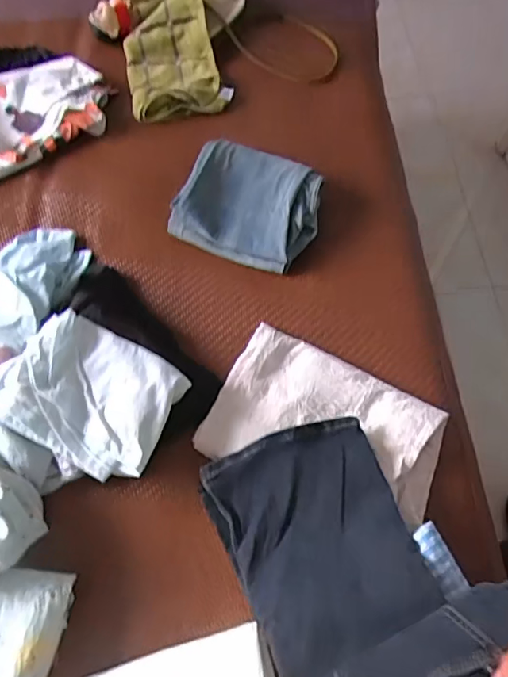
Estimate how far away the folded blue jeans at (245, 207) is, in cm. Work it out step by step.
Edges: (180, 188), (317, 234)
Real size ≈ 23.9 cm
Size in pixels = √((317 − 180)² + (234 − 188)²) = 145 px
Focal length ≈ 520 px
Distance from the camera = focal length × real size ÷ size in pixels = 520 × 23.9 ÷ 145 = 85.7 cm
